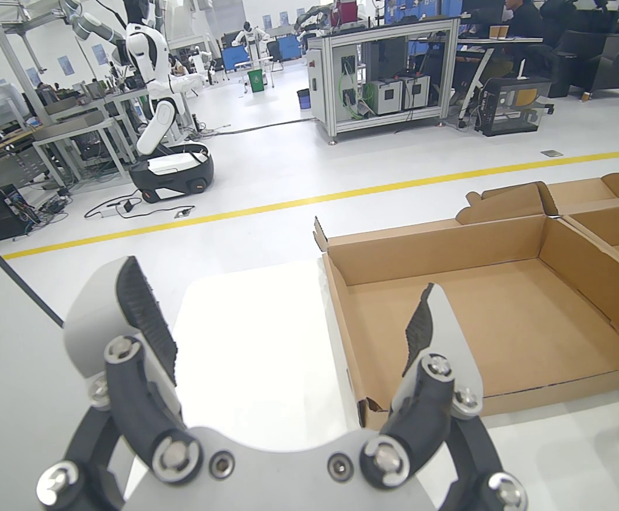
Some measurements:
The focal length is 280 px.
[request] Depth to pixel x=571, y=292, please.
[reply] Around 36.8cm.
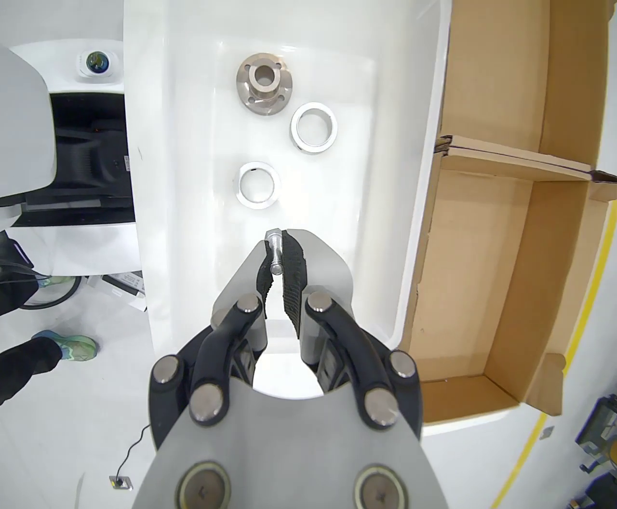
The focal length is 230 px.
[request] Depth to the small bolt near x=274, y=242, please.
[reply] Around 12.8cm.
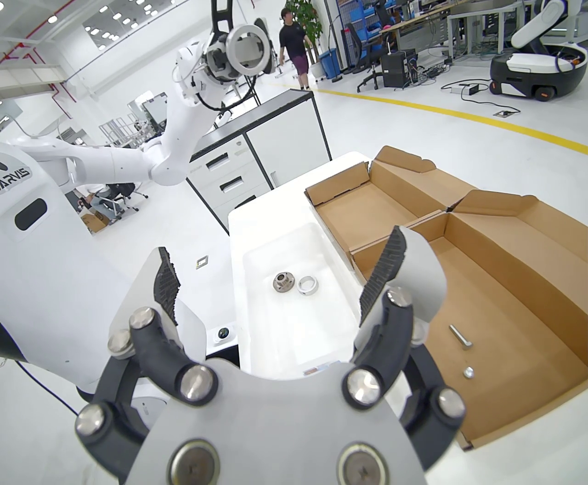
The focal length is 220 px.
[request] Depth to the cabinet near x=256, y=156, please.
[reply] Around 110.5cm.
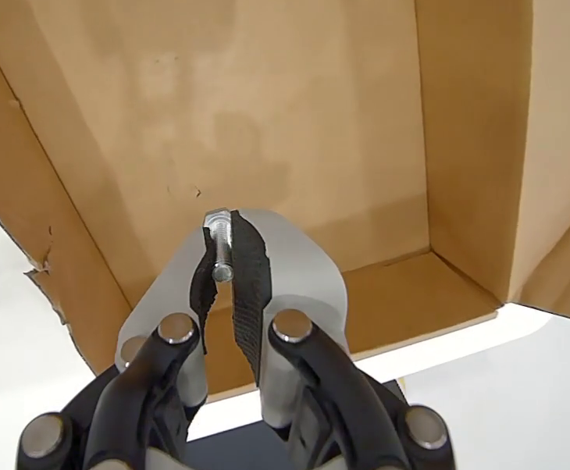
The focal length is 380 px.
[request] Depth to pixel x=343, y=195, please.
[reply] Around 23.0cm.
